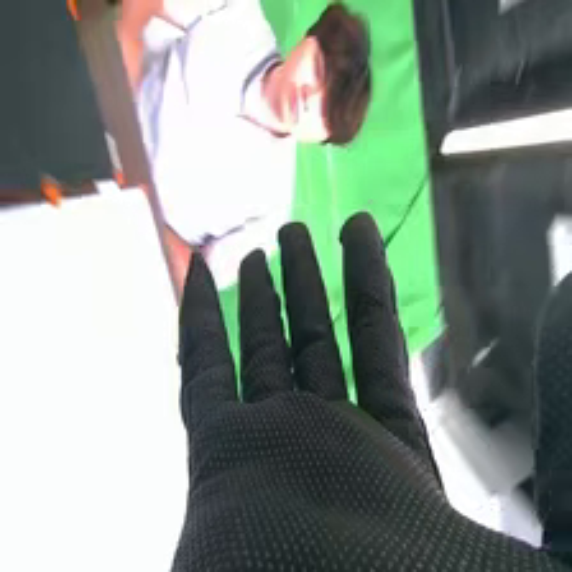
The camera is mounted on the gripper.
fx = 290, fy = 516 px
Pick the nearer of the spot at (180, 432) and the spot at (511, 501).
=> spot at (180, 432)
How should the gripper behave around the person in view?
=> Keep clear of the person and move slowly to avoid touching them.
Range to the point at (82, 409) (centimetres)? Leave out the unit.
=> 21.7
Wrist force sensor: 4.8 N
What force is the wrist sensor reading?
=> It reads 4.8 N.
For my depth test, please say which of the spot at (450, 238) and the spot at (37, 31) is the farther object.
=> spot at (450, 238)
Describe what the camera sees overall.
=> A black, dotted glove with its fingers extended fills the lower part of the view. Beyond it, a person with dark hair and a white top appears sideways in front of a bright green backdrop. There is a bright white area on the left and dark surfaces on the right.
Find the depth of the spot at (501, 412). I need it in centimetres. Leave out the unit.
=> 279.8
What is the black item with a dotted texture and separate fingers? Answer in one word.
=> Glove
